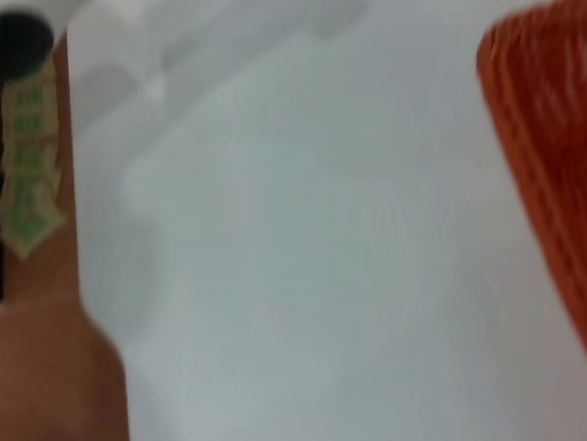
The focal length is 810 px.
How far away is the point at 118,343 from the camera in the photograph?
545 mm

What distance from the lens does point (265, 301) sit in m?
0.528

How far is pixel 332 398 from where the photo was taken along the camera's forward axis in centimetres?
47.4

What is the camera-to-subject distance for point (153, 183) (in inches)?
24.10

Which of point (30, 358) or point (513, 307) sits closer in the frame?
point (513, 307)

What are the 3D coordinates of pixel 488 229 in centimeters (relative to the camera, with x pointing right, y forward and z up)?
(12.4, 51.5, -0.6)

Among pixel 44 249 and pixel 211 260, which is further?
pixel 44 249

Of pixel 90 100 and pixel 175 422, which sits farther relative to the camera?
pixel 90 100

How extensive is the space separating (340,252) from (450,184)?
86 mm

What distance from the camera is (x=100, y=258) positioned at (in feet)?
1.934

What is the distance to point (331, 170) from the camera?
1.877 ft

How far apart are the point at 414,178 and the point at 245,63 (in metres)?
0.183

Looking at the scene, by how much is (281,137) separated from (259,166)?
2.8 cm

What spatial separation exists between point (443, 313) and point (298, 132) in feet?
0.609

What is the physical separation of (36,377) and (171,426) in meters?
0.379

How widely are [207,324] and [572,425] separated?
0.765 feet

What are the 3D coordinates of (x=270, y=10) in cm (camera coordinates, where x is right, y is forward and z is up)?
(-1.8, 67.3, 17.1)

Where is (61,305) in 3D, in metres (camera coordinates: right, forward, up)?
(-0.223, 0.790, -0.082)

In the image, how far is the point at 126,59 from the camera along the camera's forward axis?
0.686m

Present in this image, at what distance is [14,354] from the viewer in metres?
0.811

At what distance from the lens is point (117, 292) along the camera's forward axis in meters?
0.568
